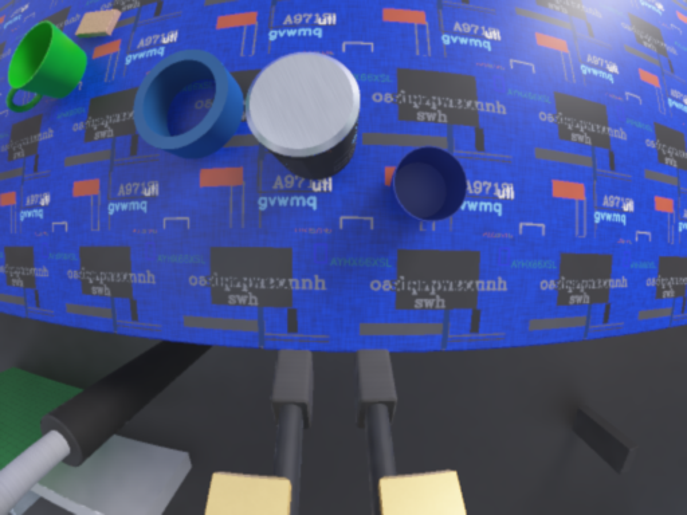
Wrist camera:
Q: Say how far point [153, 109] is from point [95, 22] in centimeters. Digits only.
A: 20.5
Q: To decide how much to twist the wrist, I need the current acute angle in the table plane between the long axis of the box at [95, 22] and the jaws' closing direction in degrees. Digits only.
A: 15
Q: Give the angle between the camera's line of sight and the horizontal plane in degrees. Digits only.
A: 85
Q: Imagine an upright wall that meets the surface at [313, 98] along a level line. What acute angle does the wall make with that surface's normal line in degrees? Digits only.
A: 0
